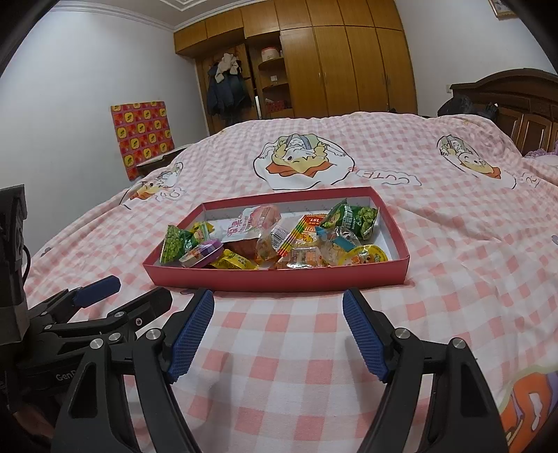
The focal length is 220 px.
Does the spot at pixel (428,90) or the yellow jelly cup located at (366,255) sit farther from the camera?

The spot at pixel (428,90)

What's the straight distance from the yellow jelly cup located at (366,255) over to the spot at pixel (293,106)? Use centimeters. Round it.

Approx. 264 centimeters

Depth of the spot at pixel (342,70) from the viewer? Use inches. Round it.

Approx. 76 inches

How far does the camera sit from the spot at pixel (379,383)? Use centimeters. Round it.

Approx. 10 centimeters

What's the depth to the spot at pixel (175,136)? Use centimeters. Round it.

Approx. 232 centimeters

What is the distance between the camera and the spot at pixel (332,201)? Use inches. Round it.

Approx. 12 inches

